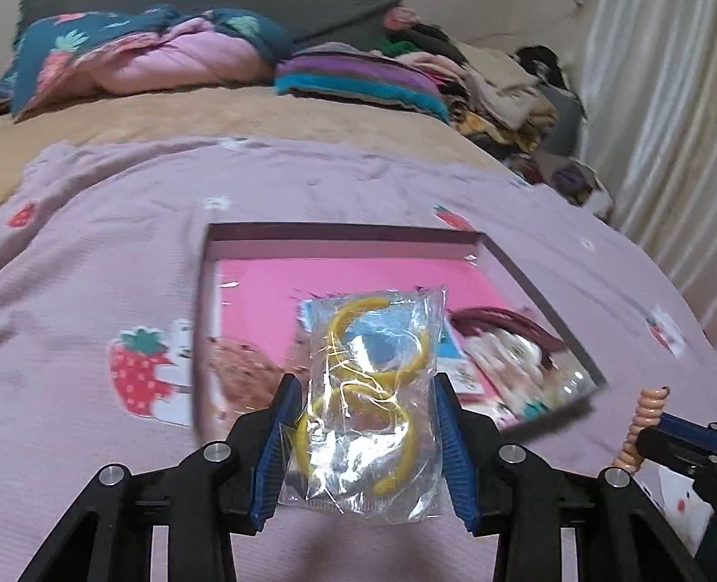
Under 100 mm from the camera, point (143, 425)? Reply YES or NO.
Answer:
NO.
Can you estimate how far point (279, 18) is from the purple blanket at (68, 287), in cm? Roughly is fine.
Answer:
185 cm.
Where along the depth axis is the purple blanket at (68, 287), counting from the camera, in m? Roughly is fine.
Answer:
0.23 m.
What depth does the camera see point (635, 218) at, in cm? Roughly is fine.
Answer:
125 cm.
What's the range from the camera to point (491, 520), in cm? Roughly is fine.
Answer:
6 cm.
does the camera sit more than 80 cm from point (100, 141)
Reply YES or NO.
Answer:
NO.
